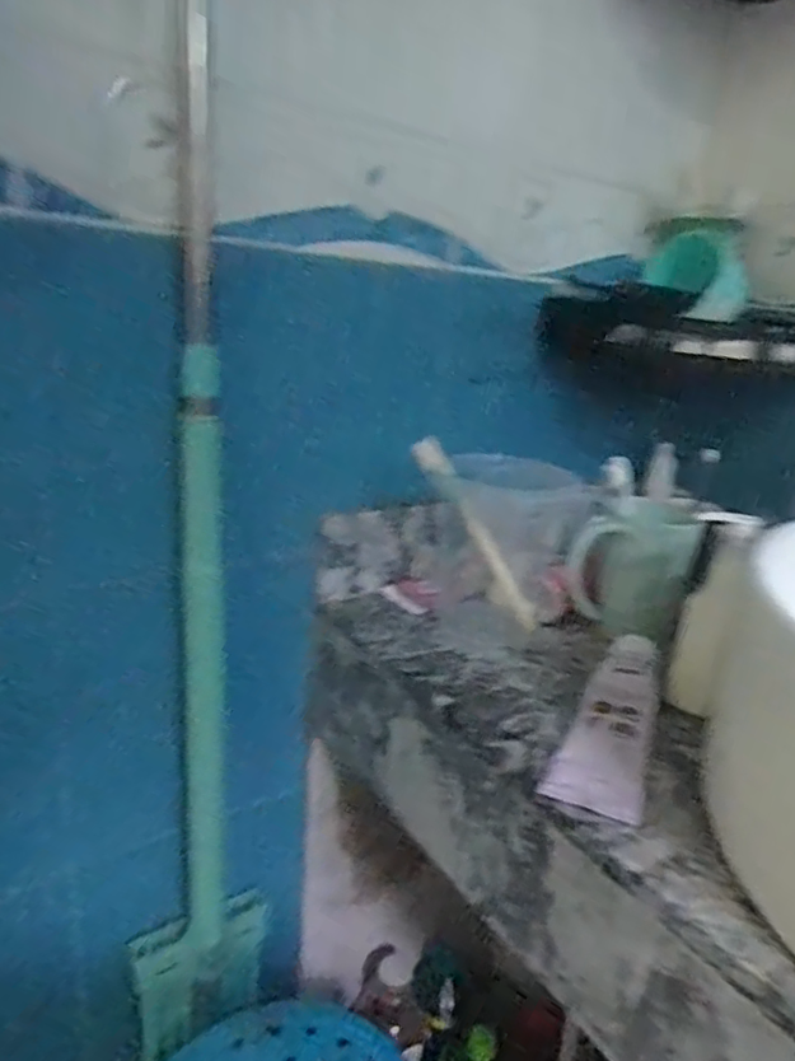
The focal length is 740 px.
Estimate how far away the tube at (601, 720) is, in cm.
51.1
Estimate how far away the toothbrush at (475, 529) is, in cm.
61.7
